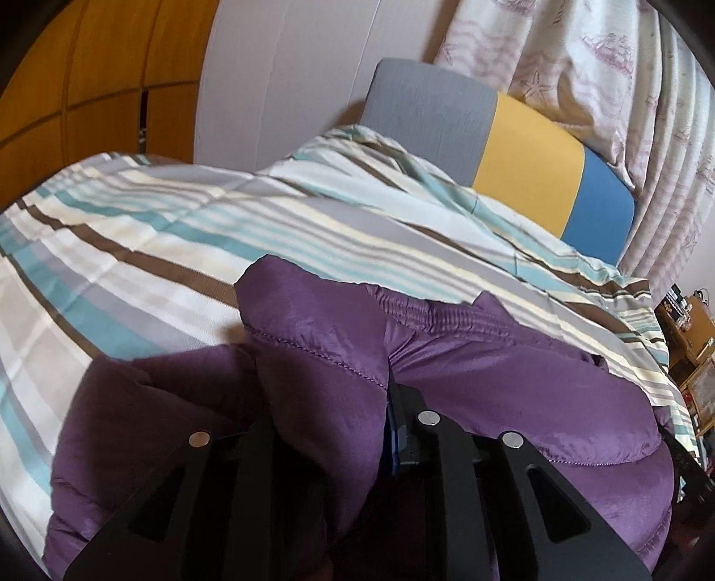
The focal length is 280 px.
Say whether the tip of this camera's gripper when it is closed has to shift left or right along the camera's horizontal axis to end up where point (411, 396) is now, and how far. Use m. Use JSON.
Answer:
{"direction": "right", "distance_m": 0.020}

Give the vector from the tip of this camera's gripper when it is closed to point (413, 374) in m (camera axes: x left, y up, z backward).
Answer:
(-0.030, -0.006, -0.012)

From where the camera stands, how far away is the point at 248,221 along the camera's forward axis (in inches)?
9.48

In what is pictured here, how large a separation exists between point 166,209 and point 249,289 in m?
0.21

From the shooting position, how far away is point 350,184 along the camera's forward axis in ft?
1.36

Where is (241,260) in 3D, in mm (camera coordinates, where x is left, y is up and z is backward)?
(91, 30, -202)

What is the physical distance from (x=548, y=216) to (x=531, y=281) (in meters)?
0.55

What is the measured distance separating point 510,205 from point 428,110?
38.2 centimetres

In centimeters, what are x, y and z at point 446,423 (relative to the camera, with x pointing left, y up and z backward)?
(-2.8, -3.9, -7.8)

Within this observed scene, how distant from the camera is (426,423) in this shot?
0.255 feet

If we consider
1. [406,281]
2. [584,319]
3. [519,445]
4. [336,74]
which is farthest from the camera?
[336,74]

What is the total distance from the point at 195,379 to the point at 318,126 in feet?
3.88

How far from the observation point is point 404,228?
1.060ft

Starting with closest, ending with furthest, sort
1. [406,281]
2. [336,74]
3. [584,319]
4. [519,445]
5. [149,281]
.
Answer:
[519,445] < [149,281] < [406,281] < [584,319] < [336,74]

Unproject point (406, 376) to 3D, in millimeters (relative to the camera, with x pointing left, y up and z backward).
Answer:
(-26, -41, -141)

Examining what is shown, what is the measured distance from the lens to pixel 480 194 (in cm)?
72.1

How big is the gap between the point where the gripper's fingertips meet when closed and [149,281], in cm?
16.3

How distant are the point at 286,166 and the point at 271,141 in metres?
0.88

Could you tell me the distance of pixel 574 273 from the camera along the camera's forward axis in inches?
27.35

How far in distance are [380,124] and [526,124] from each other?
476 mm

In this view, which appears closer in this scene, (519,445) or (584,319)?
(519,445)

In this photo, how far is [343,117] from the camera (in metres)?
0.97

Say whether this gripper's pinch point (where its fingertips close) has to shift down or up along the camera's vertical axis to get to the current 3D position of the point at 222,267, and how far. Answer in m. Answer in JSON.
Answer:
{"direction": "up", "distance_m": 0.058}

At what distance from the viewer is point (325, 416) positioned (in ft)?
0.25

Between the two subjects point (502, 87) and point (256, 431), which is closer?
point (256, 431)

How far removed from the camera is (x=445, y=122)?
2.171 feet
